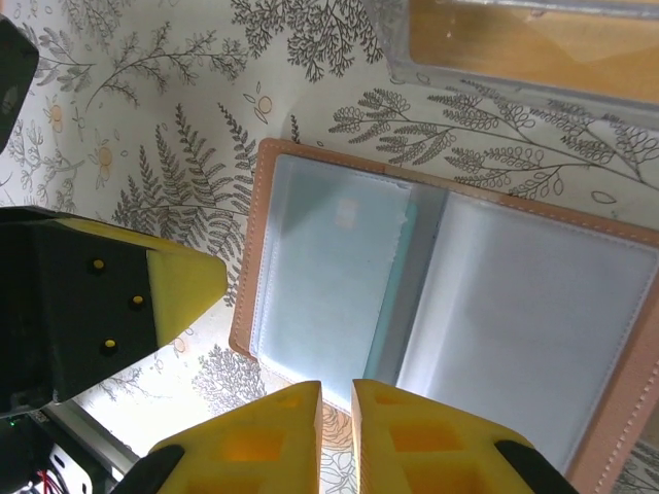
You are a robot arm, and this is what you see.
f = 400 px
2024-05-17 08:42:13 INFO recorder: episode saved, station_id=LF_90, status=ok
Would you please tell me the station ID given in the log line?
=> LF_90
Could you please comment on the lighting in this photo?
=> The lighting is uneven, with a bright patch at the lower left and soft shadows elsewhere.
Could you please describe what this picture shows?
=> An open brown wallet or card holder with clear plastic sleeves lies on a cream surface printed with ferns and flowers, with yellow and black gripper parts around it and a clear plastic container at the top right.
How far in front of the tool tip does the point at x=345, y=262 sit along the tool axis, ignoring sideways offset in cm? Digits only.
=> 6.8
In the end effector's frame, what is the left/right and up/down move toward the point at x=345, y=262 in cm?
=> 0.4 to the right and 0.1 up
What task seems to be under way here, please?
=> Possibly handling an open card holder
